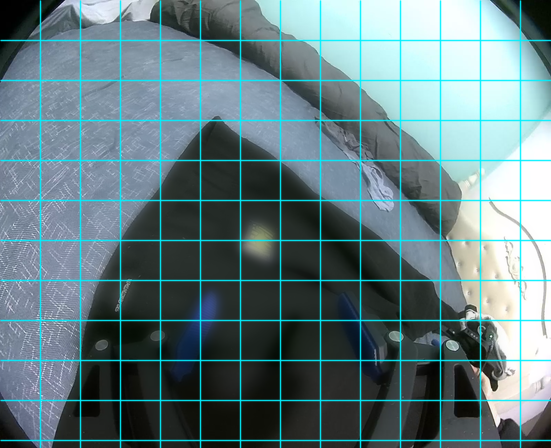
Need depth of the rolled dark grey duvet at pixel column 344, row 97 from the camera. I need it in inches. Somewhere near 24.8 inches.
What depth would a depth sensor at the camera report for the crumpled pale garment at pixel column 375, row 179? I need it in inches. 25.1 inches, roughly.
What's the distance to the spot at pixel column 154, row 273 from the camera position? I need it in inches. That's 4.6 inches.
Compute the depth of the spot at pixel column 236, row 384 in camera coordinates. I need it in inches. Around 4.3 inches.
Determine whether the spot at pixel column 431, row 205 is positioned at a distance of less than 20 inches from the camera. no
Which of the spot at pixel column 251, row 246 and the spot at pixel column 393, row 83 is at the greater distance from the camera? The spot at pixel column 393, row 83 sits farther back.
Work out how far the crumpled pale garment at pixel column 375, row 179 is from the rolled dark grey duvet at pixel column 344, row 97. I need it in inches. The distance is about 12.9 inches.
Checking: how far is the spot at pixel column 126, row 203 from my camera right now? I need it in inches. Maybe 5.3 inches.
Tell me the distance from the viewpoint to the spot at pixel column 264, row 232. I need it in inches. Estimated at 7.4 inches.
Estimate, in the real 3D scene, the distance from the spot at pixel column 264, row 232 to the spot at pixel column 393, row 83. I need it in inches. Around 43.0 inches, point to point.
